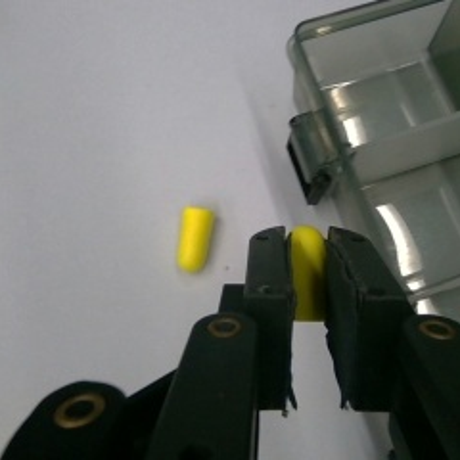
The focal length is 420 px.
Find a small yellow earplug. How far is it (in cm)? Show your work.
Position in the image: (305, 276)
Edge pixels: (307, 227), (307, 321)
Span in pixels = 321 - 227 = 94 px
Actual span: about 2.0 cm
Distance = focal length * actual span / span in pixels = 420 * 2.0 / 94 = 8.9 cm
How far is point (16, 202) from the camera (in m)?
0.176
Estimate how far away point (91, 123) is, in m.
0.184
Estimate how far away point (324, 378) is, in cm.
15.3
